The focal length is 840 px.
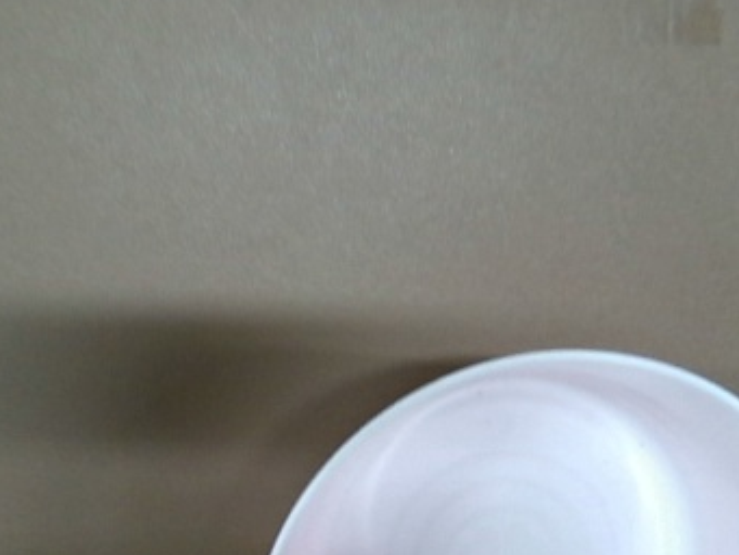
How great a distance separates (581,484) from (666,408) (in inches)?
1.22

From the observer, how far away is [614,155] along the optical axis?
0.199 metres

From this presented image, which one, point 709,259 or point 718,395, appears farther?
point 709,259

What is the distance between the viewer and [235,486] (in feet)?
0.631

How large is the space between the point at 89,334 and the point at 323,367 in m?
0.054

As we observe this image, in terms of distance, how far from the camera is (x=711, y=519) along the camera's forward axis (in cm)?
19.3

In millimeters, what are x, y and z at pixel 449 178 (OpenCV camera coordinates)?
(18, -22, 194)

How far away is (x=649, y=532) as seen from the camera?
0.663ft

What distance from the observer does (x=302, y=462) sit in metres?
0.194

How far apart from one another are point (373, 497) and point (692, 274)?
0.092 meters

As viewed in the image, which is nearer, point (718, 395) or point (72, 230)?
point (718, 395)

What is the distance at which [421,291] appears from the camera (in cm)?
19.5

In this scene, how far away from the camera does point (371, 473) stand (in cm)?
19.4

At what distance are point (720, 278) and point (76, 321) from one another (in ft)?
0.494

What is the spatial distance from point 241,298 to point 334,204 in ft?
0.098

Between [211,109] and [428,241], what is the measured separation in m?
0.057

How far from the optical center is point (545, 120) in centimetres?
19.6

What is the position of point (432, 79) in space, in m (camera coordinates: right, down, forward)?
(0.014, -0.044, 0.193)

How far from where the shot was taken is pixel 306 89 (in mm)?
190

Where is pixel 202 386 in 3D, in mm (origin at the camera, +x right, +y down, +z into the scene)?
(-38, 25, 190)
